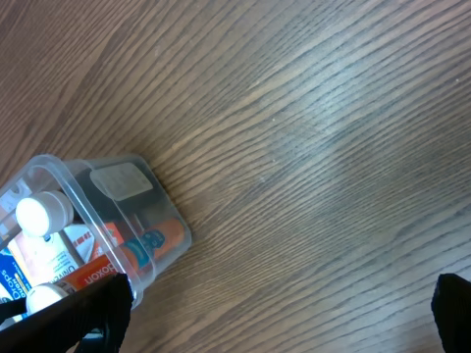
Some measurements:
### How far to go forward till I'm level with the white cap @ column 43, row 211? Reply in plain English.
The white cap @ column 43, row 211 is 11.1 cm ahead.

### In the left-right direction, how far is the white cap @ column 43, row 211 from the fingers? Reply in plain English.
15.9 cm to the left to line up with the white cap @ column 43, row 211.

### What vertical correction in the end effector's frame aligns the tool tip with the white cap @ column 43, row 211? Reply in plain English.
The up/down move of the end effector in its own frame that lines it up with the white cap @ column 43, row 211 is 3.9 cm down.

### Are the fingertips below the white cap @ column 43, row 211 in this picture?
Yes.

